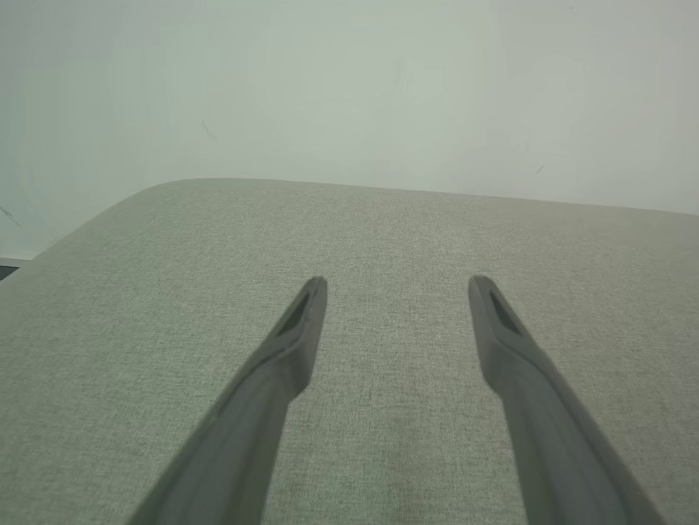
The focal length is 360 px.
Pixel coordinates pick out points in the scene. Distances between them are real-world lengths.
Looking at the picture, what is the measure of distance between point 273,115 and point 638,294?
1.898 feet

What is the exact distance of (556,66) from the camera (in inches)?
20.54

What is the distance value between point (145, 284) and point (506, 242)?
31.5 centimetres

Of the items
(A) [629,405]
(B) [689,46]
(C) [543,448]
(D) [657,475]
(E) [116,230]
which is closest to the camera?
(C) [543,448]

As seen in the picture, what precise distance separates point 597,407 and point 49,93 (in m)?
0.875

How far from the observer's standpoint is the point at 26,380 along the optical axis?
0.220m

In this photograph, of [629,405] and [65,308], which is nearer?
[629,405]

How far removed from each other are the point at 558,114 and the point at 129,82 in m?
0.712

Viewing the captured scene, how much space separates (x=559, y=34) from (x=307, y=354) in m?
0.647

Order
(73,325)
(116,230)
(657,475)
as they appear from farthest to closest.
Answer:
(116,230) > (73,325) > (657,475)

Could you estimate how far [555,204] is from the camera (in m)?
0.437

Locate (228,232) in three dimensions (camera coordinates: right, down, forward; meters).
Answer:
(-0.114, -0.029, 0.351)

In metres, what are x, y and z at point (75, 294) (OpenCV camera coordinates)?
(-0.208, 0.024, 0.285)

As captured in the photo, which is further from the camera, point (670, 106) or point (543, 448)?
point (670, 106)

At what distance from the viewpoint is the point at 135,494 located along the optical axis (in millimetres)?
167

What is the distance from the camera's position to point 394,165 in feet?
2.079

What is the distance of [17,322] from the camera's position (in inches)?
10.38

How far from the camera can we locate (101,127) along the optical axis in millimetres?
658

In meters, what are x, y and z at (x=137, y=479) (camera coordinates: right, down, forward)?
(-0.102, 0.104, 0.172)

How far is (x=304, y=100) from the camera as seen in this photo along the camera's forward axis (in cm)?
59.8

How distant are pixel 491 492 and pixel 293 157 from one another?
0.598 meters

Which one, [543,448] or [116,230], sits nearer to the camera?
[543,448]

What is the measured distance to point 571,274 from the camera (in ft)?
0.923
